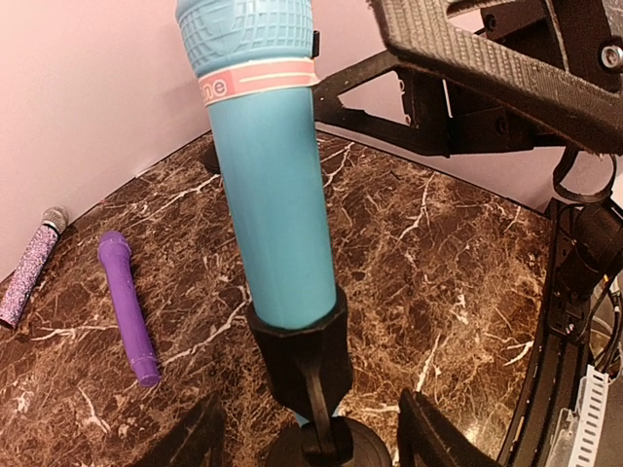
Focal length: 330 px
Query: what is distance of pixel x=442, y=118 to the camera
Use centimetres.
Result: 16.3 cm
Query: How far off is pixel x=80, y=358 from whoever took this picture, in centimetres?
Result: 32.7 cm
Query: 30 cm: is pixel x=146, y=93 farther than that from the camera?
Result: Yes
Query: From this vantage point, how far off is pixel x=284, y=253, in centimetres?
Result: 10.5 cm
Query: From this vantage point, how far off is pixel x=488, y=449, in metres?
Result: 0.247 m
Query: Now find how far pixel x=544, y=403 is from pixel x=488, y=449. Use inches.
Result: 3.5 in
